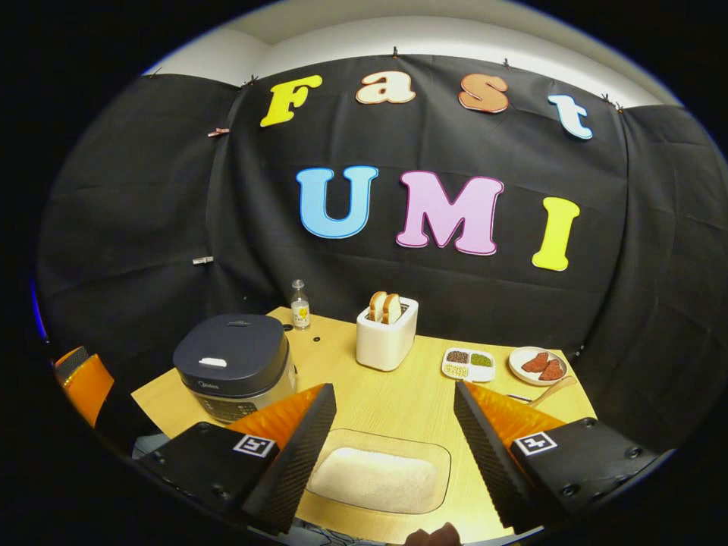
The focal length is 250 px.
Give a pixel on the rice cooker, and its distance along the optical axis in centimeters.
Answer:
(233,366), 33.4 centimeters

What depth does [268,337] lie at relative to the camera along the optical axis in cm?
43.8

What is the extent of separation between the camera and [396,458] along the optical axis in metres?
0.293

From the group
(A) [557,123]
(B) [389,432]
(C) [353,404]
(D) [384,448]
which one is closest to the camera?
(D) [384,448]

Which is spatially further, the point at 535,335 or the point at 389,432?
the point at 535,335

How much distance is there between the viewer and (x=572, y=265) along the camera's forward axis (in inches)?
26.55

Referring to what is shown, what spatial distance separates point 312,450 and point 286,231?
2.960ft

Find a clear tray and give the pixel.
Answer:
(379, 478)

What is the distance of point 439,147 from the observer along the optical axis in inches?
28.07

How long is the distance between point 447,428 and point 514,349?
0.439m

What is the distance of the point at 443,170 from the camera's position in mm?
732

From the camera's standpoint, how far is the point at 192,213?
77.6cm

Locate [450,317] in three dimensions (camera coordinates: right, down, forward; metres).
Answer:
(0.318, 0.187, 0.846)

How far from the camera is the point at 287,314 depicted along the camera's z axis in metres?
0.917

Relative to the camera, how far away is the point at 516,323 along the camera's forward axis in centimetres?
78.4

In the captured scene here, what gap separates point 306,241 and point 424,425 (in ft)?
2.583

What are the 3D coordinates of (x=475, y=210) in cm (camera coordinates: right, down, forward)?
(37.2, -24.5, 73.8)

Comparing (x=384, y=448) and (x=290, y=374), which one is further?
(x=290, y=374)

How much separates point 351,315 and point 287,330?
0.869 feet
